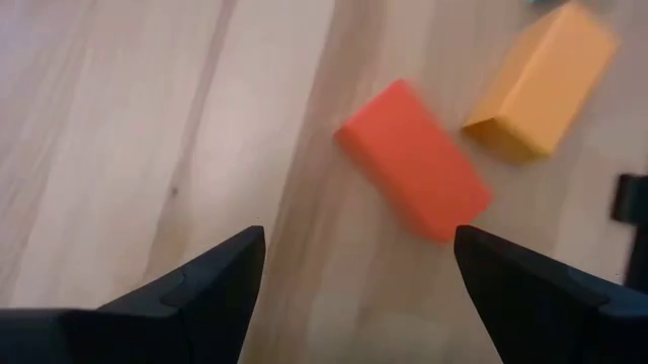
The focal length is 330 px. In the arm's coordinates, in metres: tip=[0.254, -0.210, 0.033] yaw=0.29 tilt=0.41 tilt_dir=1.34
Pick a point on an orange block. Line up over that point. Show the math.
Orange block: at (392, 138)
Spot straight below the gripper: (330, 227)
Offset right in the image ~ 0.021 m
Offset up in the image ~ 0.038 m
Image right, in the arm's axes = (cos(yaw), sin(yaw)) = (cos(0.29), sin(0.29)) = (0.958, 0.286)
Image up, in the arm's axes = (-sin(yaw), cos(yaw)) = (-0.286, 0.958)
Move = offset right * image right + offset up * image up = 0.021 * (0.958, 0.286) + 0.038 * (-0.286, 0.958) = (0.009, 0.042) m
New position = tip + move = (0.254, -0.210) + (0.009, 0.042) = (0.263, -0.168) m
Length of the move = sqrt(0.009**2 + 0.042**2) = 0.043 m
Lined up to begin with (within 0.02 m)? 0.043 >= 0.02, so no
